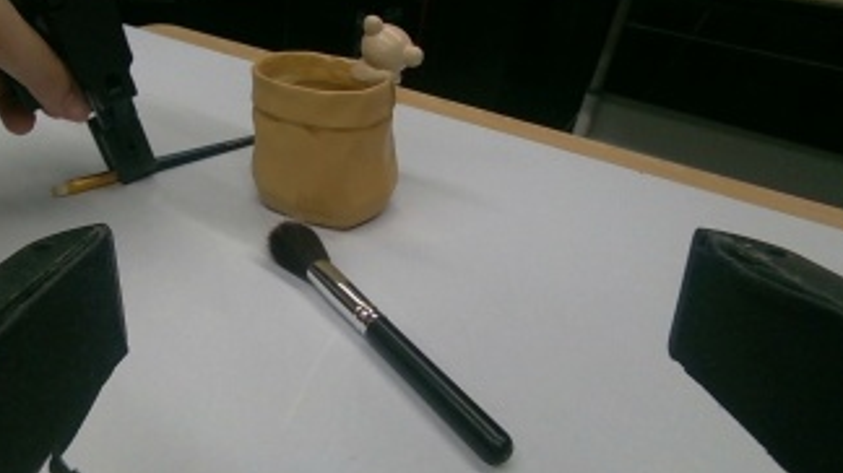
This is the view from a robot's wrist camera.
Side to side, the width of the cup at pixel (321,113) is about 7 cm.
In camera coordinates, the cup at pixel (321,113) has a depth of 28 cm.
